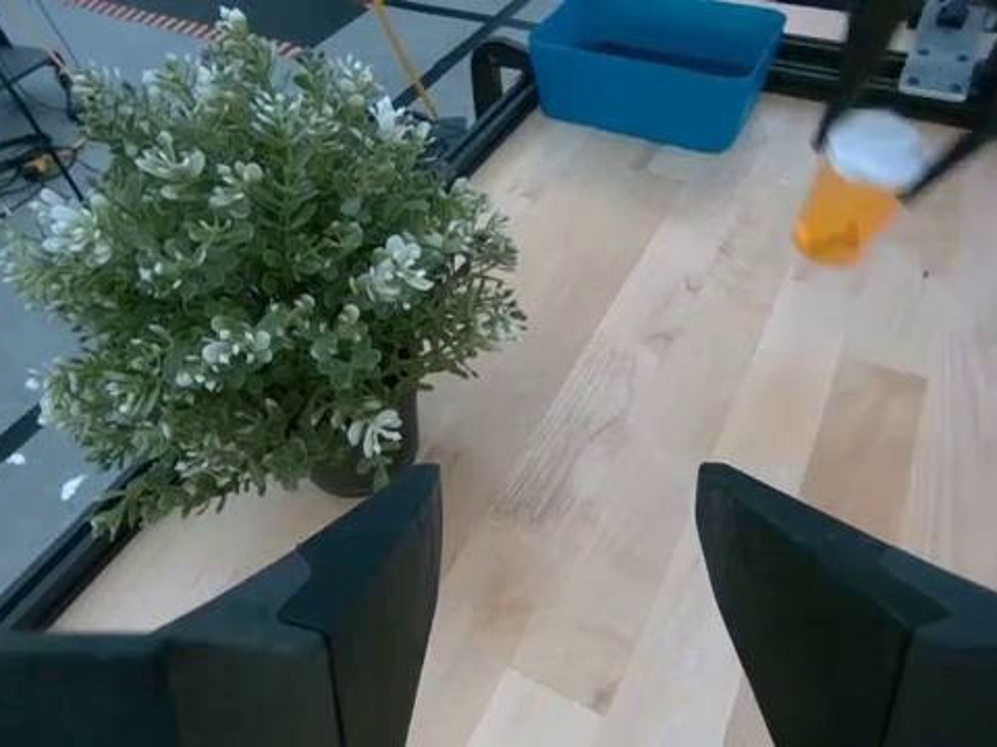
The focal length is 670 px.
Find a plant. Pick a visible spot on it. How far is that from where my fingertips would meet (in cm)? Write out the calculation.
Where the fingertips would meet: pixel (574, 497), depth ~ 11.0 cm
Plant: pixel (268, 272), depth ~ 22.4 cm
Forward = object depth - fingertip depth = 22.4 - 11.0 = 11.4 cm
Right of the fingertips ~ -9.1 cm
Down from the fingertips ~ -5.5 cm
Distance = sqrt(forward**2 + right**2 + down**2) = sqrt(11.4**2 + (-9.1)**2 + (-5.5)**2) = 15.6 cm
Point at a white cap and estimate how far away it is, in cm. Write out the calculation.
Pixel: (873, 144)
Opposite edges: (825, 149), (923, 149)
Apparent size = 923 - 825 = 98 px
Actual size ~ 4.4 cm
Distance from the camera = focal length * actual size / apparent size = 670 * 4.4 / 98 = 30.1 cm
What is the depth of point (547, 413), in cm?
38.6
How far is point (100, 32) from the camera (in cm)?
276.6
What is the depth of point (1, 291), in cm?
183.0
